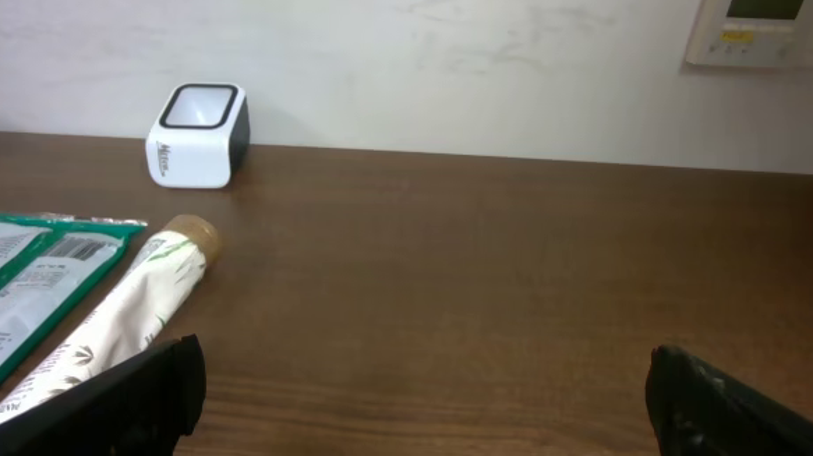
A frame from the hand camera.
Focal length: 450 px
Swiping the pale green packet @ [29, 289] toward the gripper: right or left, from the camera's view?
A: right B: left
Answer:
A
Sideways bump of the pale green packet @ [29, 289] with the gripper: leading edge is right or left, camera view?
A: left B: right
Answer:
A
